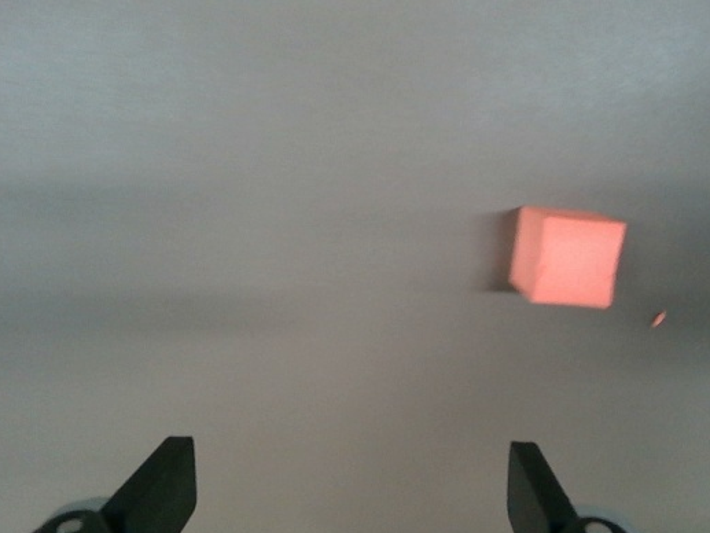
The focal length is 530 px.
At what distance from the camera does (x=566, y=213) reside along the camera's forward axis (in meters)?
0.39

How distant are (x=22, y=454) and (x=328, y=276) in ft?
1.04

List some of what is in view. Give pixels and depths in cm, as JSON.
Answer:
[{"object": "orange block", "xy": [569, 257], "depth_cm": 36.6}, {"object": "tiny orange crumb", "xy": [657, 319], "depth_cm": 43.5}]

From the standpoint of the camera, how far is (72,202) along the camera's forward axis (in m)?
0.42

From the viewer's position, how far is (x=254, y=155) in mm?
411

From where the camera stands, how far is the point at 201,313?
44.4 cm

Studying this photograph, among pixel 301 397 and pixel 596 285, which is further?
pixel 301 397

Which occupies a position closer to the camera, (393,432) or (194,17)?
(194,17)

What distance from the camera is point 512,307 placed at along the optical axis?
1.429 feet

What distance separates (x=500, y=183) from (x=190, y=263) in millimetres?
254

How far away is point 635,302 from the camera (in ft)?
1.42

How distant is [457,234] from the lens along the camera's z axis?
422 millimetres

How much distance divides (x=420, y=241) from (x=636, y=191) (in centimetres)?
17.6

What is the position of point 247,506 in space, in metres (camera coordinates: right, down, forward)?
(-0.097, 0.219, 0.489)

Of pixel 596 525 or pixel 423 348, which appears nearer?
pixel 596 525

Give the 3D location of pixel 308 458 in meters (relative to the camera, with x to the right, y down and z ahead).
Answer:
(-0.041, 0.171, 0.475)

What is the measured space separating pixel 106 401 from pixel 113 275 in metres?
0.11

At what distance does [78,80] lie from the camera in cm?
40.1
